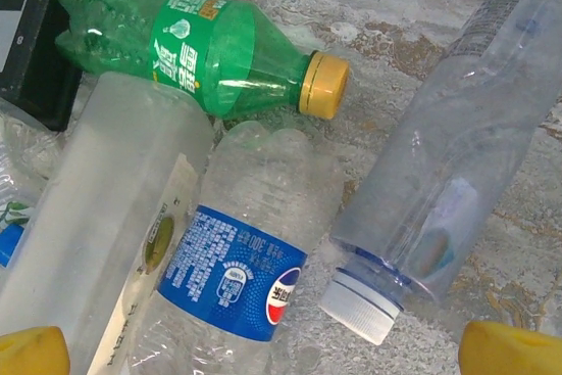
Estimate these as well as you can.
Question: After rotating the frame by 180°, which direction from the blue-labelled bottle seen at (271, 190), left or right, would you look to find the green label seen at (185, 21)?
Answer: right

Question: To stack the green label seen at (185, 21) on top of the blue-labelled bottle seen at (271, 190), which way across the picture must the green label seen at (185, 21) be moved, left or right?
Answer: right

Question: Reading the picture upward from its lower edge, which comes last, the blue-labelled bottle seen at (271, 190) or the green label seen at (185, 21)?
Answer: the green label

